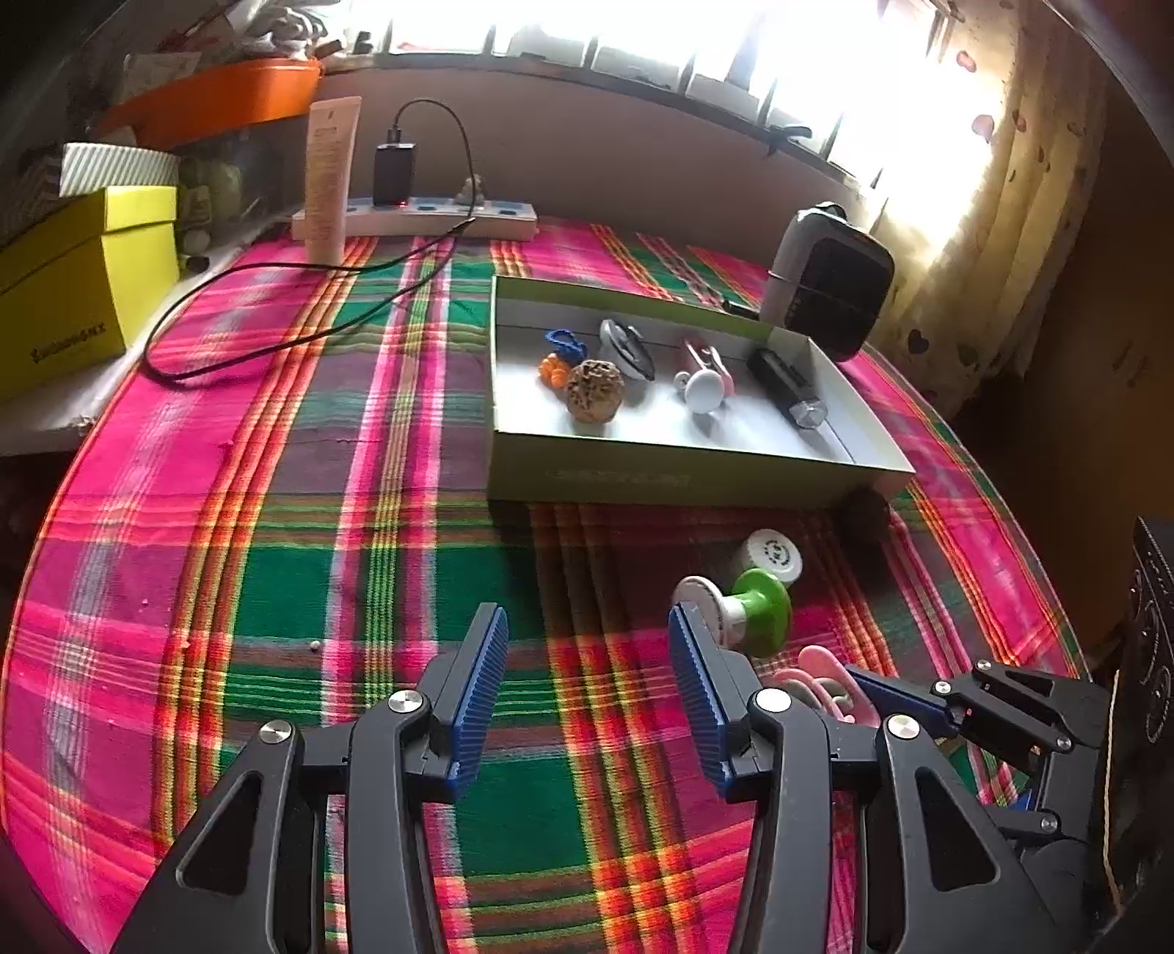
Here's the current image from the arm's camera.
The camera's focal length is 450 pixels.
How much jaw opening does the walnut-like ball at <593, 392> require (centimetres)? 2.8 centimetres
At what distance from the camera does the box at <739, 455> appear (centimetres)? I'd estimate 18.0 centimetres.
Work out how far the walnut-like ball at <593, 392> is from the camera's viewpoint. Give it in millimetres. 207 millimetres from the camera.
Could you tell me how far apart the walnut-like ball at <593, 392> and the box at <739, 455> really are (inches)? About 2.9 inches, straight-line.
